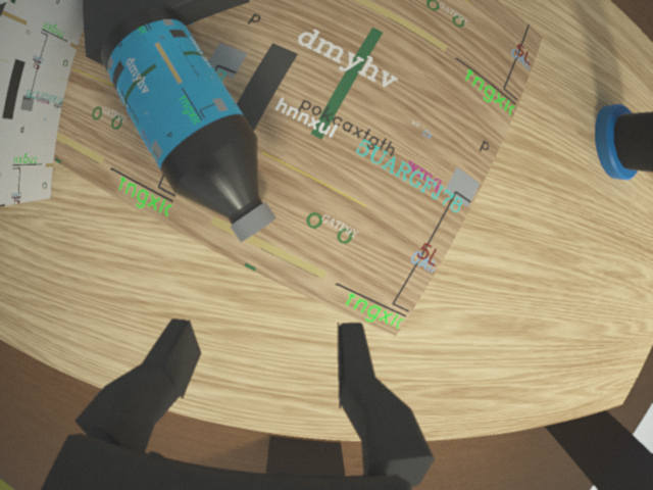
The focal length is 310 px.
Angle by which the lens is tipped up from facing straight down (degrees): 13
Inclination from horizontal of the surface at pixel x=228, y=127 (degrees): 46
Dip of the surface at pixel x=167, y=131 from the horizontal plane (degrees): 11
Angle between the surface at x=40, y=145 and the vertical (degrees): 0
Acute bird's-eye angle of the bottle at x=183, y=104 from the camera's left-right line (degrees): 58
